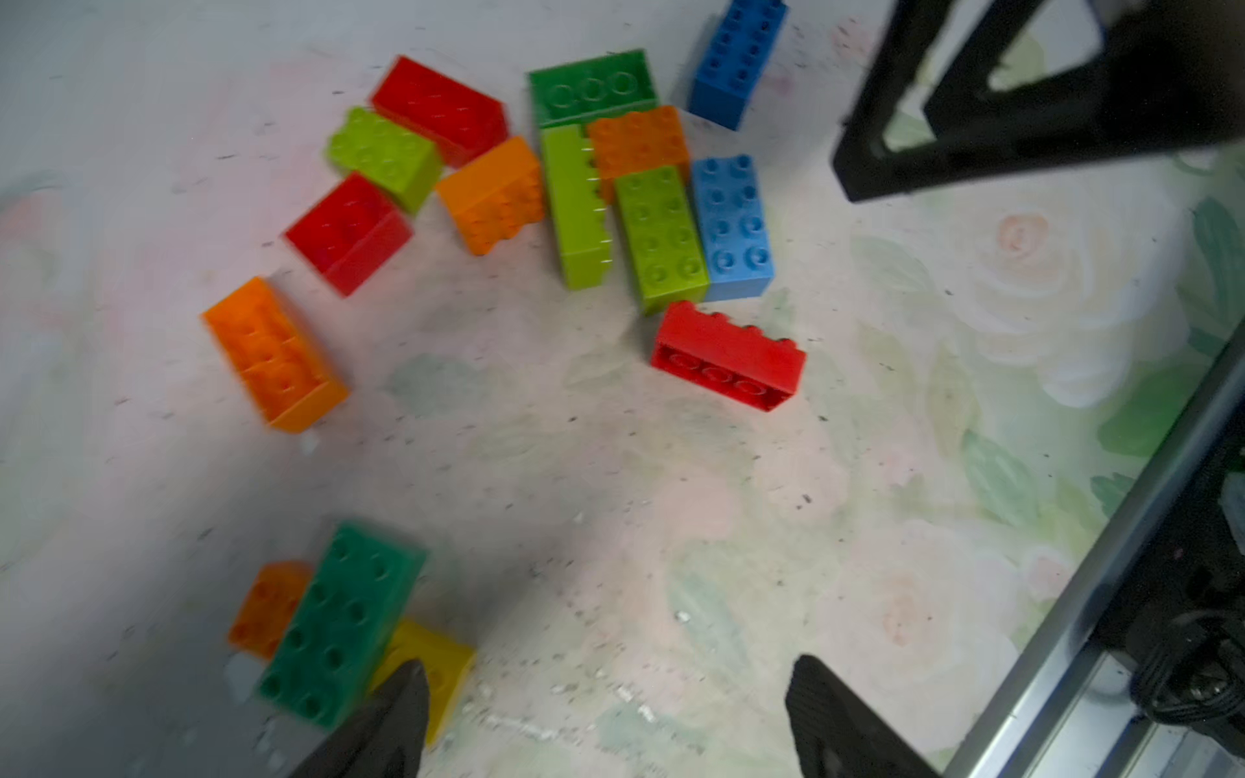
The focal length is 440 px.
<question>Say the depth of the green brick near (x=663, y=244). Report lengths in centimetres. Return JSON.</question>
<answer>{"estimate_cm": 20.7}</answer>
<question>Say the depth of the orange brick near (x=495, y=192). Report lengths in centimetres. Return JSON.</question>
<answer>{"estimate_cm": 20.2}</answer>
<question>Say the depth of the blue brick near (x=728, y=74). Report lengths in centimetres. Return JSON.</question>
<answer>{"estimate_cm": 22.7}</answer>
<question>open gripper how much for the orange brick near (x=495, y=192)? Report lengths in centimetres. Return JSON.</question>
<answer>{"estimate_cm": 4.6}</answer>
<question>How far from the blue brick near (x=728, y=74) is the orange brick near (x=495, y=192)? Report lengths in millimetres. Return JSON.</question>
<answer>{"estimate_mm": 137}</answer>
